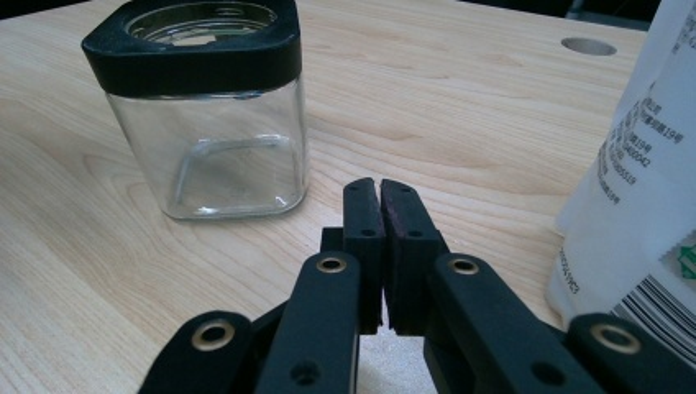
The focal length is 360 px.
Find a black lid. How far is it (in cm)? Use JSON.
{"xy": [250, 61], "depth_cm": 12.7}
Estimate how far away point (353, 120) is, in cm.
24.0
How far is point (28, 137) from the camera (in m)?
0.223
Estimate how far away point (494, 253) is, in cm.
15.8
